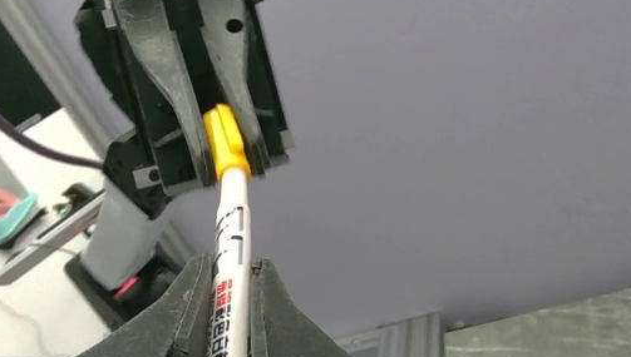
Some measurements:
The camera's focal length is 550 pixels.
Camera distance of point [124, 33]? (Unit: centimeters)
23.4 cm

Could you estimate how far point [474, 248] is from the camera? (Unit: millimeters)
741 mm

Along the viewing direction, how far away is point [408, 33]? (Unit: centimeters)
63.9 cm

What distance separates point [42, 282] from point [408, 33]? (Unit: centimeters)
253.5 cm

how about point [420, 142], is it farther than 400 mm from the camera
yes

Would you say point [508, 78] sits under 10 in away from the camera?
no

